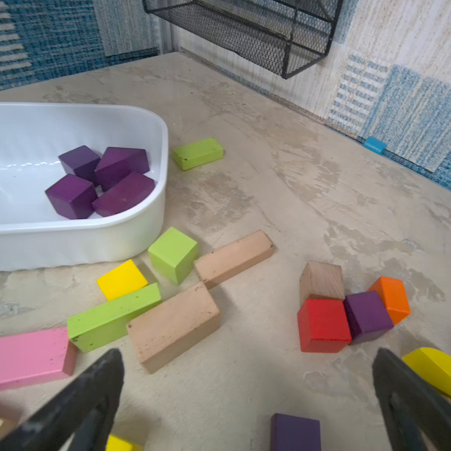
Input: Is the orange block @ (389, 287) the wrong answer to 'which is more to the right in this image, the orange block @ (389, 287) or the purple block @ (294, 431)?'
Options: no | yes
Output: no
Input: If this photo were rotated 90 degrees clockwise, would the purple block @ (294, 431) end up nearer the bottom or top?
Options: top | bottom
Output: bottom
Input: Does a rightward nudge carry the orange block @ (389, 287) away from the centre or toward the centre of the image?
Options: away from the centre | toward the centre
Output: away from the centre
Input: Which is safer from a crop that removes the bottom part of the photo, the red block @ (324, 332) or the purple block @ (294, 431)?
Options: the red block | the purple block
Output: the red block
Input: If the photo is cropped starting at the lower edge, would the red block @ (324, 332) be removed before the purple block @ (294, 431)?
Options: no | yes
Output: no
